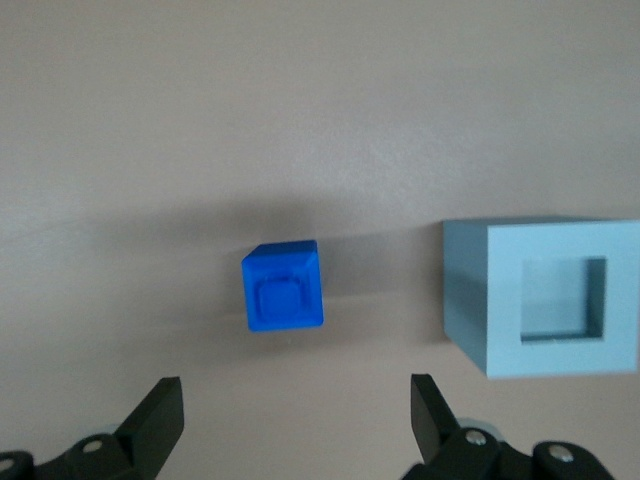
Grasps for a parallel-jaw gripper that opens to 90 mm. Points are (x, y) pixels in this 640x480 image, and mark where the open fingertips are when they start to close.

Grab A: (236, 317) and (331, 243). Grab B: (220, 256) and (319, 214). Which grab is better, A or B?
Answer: A

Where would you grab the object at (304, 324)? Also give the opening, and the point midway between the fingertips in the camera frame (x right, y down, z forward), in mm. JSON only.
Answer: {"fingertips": [[234, 286], [336, 280]], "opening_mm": 68, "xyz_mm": [-26, 28, 255]}

